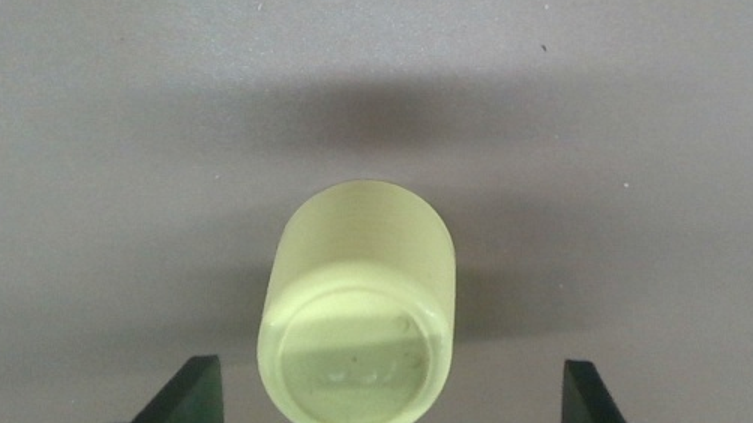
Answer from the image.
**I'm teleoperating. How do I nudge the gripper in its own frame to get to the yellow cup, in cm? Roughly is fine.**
Left 1 cm, up 2 cm, forward 0 cm.

